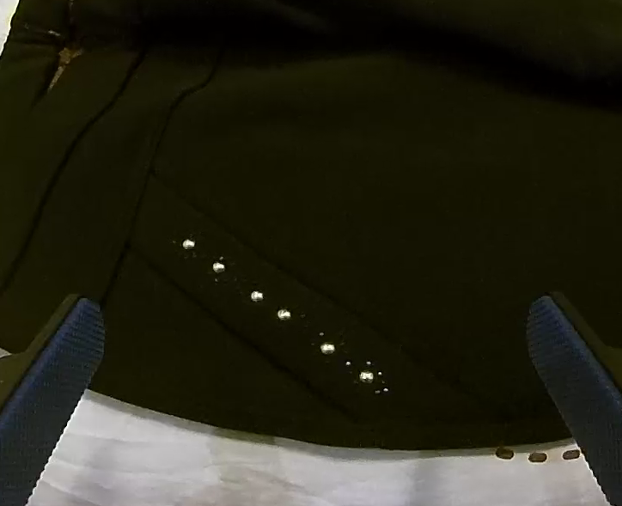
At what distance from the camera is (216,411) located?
0.544 ft

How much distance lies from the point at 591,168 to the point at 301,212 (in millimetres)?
124

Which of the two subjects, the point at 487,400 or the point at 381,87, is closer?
the point at 487,400

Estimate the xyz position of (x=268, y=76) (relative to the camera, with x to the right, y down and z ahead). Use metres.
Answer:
(-0.019, -0.077, 0.221)

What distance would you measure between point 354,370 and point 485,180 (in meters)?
0.090

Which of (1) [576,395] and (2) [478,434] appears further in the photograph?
(2) [478,434]

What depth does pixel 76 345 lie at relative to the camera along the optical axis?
10.1cm

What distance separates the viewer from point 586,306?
17.5cm

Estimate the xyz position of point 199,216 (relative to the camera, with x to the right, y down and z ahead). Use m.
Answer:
(-0.042, -0.013, 0.194)

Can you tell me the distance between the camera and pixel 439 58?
223 mm

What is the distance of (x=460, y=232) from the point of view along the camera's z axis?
18.8cm

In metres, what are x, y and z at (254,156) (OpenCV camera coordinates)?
(-0.022, -0.038, 0.204)

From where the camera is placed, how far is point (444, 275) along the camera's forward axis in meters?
0.182

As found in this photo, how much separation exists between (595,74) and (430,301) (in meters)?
0.139

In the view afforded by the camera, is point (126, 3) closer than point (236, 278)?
No

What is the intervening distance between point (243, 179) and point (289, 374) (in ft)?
0.251

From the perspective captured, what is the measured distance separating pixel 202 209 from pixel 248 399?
2.89 inches

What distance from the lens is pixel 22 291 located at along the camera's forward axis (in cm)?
17.8

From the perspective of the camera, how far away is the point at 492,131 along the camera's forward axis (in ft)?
0.680

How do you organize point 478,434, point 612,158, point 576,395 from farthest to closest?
point 612,158, point 478,434, point 576,395

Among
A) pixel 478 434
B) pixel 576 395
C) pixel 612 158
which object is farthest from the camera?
pixel 612 158

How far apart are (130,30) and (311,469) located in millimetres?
215

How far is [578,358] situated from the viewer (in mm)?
89
